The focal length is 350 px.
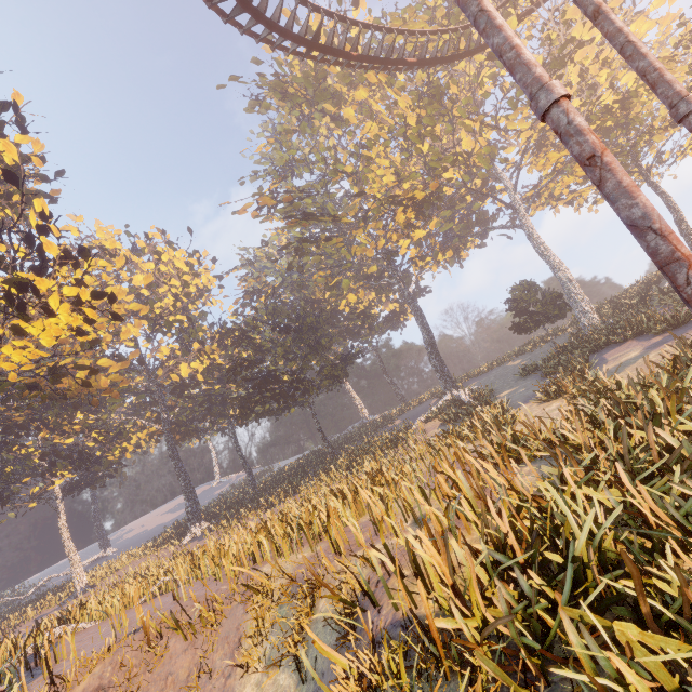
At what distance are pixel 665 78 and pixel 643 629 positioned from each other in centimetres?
499

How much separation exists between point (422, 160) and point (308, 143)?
42.9ft

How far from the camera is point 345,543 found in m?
8.92

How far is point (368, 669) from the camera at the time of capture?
372 cm

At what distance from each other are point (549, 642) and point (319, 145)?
4229cm

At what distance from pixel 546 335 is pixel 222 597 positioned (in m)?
37.3

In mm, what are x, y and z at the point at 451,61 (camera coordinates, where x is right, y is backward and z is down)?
(6717, -22047, -18154)

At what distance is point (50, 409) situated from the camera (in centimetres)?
3581

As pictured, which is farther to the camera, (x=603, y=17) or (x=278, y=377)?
(x=278, y=377)

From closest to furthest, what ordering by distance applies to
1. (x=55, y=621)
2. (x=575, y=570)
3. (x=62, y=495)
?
(x=575, y=570) < (x=55, y=621) < (x=62, y=495)

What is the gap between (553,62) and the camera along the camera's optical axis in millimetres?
22938

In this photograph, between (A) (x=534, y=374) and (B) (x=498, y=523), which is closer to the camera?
(B) (x=498, y=523)

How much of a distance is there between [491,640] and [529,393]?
1977cm

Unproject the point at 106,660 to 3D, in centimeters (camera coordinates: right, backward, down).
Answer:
(-581, -839, 762)

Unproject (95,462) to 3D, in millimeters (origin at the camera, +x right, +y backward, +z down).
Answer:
(-26428, -36531, 12272)

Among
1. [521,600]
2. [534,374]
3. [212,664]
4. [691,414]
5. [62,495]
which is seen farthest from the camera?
[62,495]

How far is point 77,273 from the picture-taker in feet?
64.0

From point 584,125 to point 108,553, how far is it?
247ft

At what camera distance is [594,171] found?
219cm

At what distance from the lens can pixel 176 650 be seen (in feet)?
27.4

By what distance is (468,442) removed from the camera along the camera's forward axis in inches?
659

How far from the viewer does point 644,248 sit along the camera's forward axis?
2.09 m

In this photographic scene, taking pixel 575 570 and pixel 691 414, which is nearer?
pixel 575 570
